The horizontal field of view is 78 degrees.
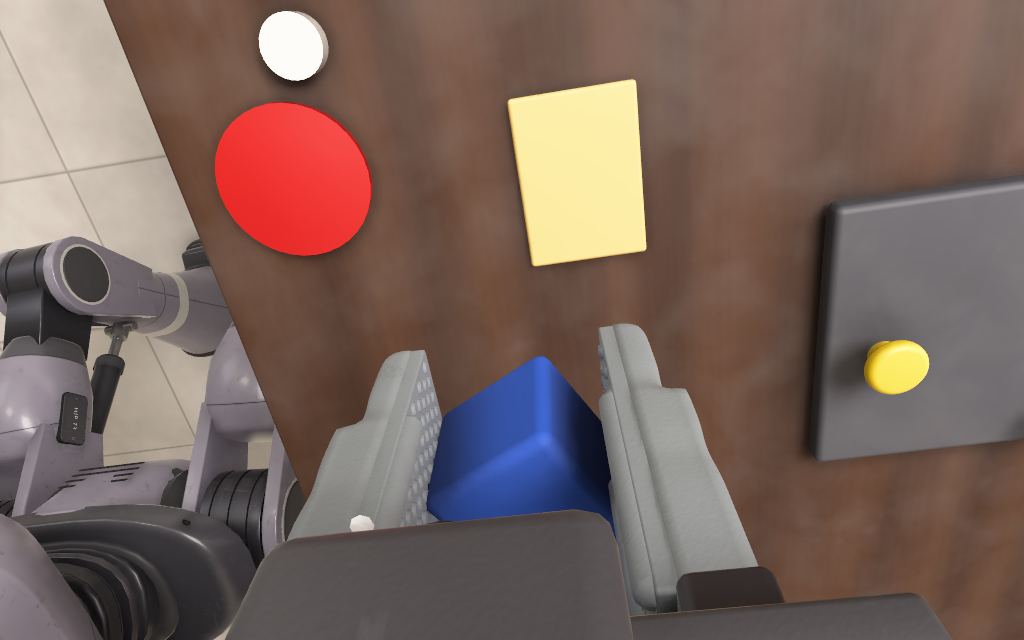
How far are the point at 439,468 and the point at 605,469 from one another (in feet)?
0.121

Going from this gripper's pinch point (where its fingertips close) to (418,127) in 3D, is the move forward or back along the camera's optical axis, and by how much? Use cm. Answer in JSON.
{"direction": "forward", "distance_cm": 14.5}

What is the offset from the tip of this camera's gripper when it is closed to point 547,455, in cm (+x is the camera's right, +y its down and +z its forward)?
(0.5, 1.0, -3.3)

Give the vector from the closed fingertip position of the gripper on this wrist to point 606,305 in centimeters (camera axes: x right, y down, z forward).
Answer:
(5.0, -2.4, 18.8)

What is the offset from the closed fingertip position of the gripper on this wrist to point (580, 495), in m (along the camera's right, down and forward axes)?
(0.012, 0.019, -0.028)

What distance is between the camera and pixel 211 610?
0.653 meters

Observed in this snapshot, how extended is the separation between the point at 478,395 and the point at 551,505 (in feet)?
0.116

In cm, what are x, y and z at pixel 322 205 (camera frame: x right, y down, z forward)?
(-9.4, -5.7, 31.3)

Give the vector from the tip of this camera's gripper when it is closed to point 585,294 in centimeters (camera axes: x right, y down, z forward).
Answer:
(3.8, -3.0, 18.5)

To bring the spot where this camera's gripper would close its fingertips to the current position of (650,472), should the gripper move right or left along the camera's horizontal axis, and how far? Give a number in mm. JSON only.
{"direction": "right", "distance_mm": 21}

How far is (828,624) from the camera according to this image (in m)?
0.064

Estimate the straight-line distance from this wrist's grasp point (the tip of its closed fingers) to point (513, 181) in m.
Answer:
0.178

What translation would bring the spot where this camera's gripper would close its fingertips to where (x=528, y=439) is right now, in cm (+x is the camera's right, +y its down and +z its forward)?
(0.2, 0.7, -3.2)

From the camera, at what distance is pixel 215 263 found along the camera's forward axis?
33.6cm

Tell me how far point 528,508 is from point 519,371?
3.3 cm

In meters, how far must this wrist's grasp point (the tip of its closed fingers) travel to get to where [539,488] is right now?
0.034

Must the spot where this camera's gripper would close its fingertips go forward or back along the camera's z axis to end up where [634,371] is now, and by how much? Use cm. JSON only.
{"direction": "back", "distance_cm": 2.9}

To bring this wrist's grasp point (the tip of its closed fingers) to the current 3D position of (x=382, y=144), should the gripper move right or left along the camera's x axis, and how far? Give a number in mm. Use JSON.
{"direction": "left", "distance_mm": 65}

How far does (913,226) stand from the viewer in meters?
0.308

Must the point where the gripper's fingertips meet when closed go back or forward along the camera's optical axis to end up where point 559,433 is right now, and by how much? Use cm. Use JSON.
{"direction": "back", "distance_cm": 2.9}
